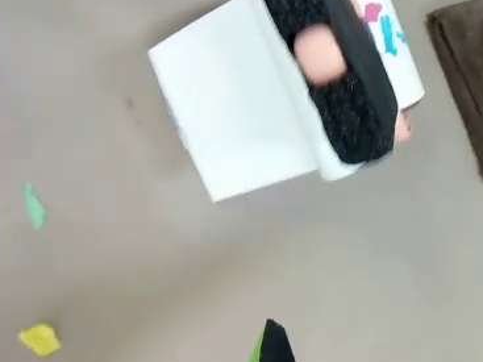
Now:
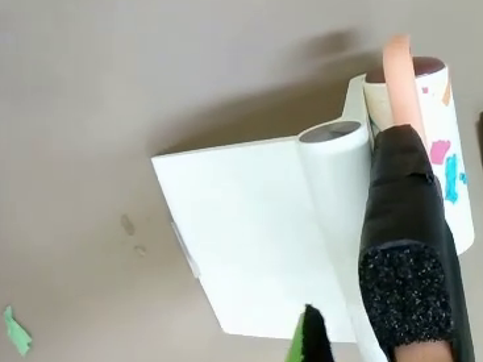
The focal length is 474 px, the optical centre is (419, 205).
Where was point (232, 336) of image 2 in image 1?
[220, 203]
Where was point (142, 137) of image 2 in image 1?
[138, 36]
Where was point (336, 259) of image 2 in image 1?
[281, 69]
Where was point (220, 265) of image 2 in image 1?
[203, 128]
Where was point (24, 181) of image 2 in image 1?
[47, 75]
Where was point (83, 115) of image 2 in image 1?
[93, 23]
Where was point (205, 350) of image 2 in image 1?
[199, 221]
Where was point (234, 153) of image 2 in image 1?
[205, 20]
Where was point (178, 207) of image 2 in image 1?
[168, 86]
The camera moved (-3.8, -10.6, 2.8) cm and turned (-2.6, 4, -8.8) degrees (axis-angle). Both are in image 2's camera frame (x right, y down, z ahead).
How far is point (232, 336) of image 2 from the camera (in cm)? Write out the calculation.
In image 1: (220, 203)
Lens distortion: too large to triangulate
Estimated depth ~ 24.7 cm
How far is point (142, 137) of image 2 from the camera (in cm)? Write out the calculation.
In image 1: (138, 36)
Lens distortion: too large to triangulate
Estimated depth ~ 19.4 cm
